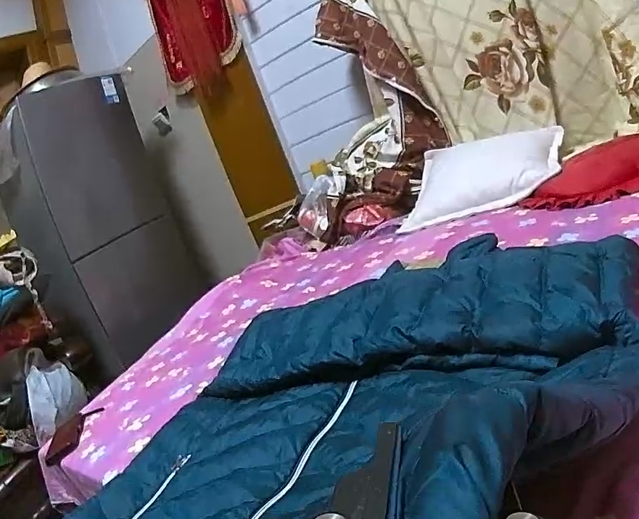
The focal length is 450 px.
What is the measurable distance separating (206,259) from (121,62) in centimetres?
123.9

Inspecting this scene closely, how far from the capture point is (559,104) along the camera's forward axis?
114.0 cm

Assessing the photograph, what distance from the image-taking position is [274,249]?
1531 mm

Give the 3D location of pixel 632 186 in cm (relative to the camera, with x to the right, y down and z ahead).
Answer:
(60.9, -16.9, 73.1)

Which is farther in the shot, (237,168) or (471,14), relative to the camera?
(237,168)

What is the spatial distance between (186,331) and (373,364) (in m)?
0.80

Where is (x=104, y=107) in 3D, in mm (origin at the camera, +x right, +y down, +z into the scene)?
(-947, -669, 1709)

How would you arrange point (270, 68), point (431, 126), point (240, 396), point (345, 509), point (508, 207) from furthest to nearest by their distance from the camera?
point (270, 68) → point (431, 126) → point (508, 207) → point (240, 396) → point (345, 509)

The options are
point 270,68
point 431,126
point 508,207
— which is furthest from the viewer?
point 270,68

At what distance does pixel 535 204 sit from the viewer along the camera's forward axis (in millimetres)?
869

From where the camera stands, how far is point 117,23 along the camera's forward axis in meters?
2.10

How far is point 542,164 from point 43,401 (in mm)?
1674

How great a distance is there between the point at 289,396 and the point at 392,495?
15.54 inches

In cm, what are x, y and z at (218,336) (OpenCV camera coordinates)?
(-21.9, 15.8, 93.8)

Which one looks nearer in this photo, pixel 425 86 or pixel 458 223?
pixel 458 223

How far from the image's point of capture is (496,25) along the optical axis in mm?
1125

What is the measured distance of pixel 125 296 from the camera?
1.67m

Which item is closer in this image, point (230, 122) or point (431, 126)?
point (431, 126)

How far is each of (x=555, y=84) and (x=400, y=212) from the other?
62.1cm

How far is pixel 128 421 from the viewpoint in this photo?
2.332 feet

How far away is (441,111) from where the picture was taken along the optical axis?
1.29 m

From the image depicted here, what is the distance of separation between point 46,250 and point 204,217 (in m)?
0.86

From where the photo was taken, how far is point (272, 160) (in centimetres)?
183.9
